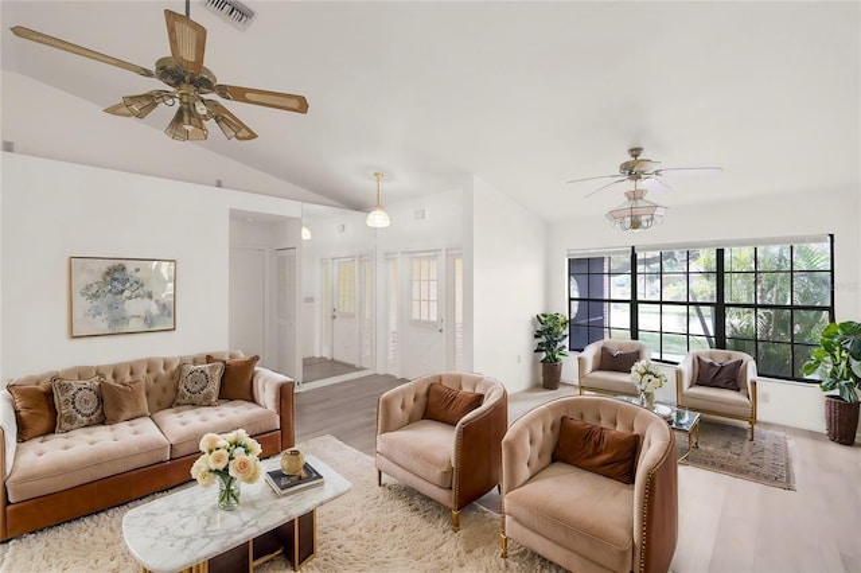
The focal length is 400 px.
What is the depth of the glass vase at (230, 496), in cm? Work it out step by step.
Opposite edges: (229, 476), (229, 511)
Actual size ~ 18.4 cm
Size in pixels = 511 - 476 = 35 px
Depth = focal length * actual size / size in pixels = 400 * 18.4 / 35 = 210.3 cm
